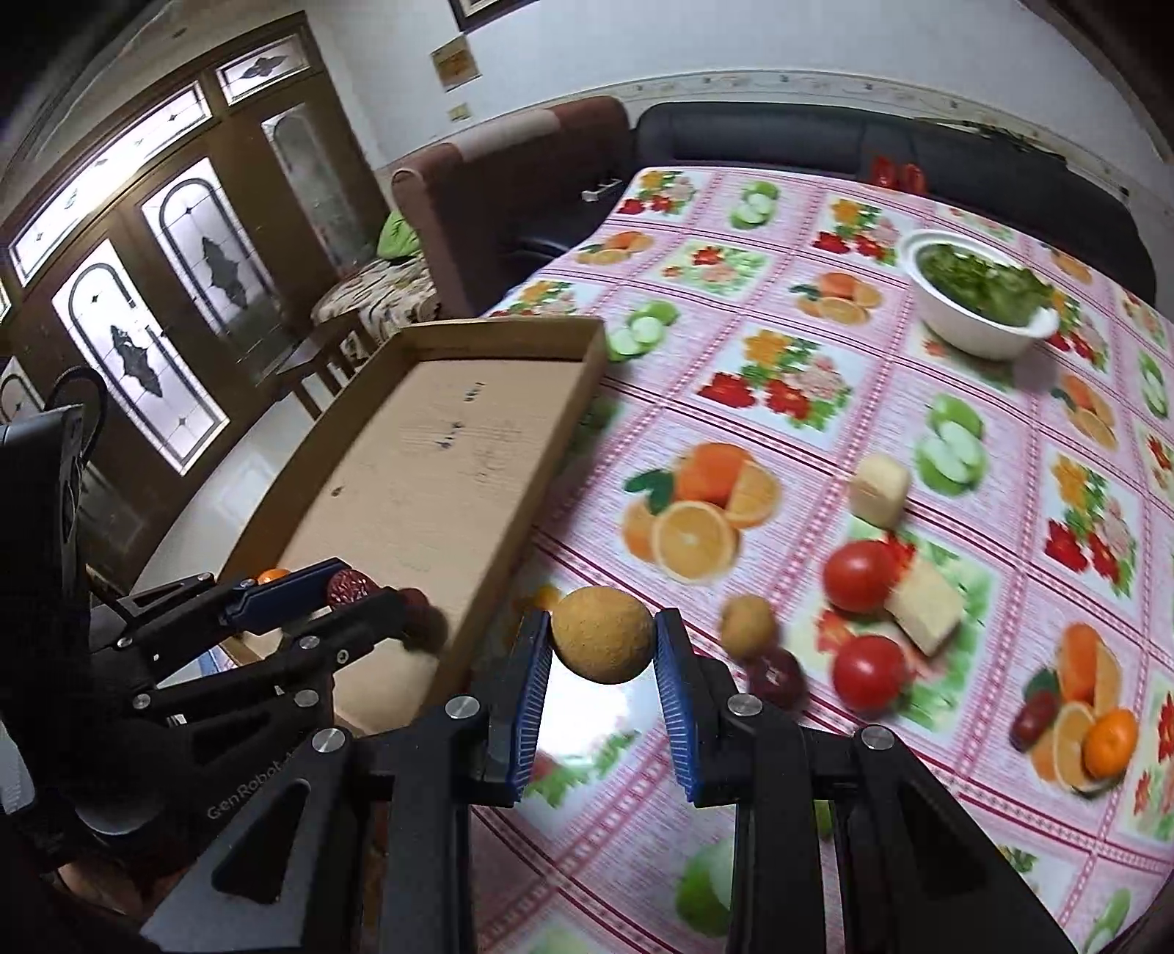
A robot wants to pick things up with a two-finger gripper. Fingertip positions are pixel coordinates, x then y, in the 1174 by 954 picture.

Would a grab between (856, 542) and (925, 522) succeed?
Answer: No

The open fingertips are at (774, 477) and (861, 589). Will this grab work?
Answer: No

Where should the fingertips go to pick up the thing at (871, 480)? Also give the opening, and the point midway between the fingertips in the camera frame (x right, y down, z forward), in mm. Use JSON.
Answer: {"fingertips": [[860, 445], [896, 556]], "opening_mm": 71, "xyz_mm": [144, -4, 202]}

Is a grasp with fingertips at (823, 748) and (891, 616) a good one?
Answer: No

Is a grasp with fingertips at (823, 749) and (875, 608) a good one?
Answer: No

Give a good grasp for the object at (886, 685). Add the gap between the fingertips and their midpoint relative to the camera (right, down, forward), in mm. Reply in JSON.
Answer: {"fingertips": [[827, 629], [892, 729]], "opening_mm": 55, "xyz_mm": [109, 73, 156]}

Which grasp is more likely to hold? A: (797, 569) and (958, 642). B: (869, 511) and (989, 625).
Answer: A

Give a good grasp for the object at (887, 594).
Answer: [[801, 576], [958, 624]]

